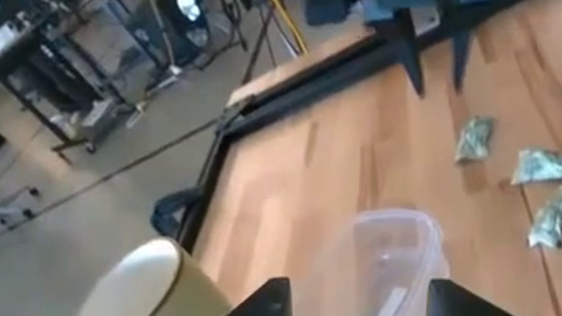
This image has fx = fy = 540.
- whats the distance to the bin from the gripper fingers
I need it in cm. A rough figure will do. Leave out the unit.
= 29
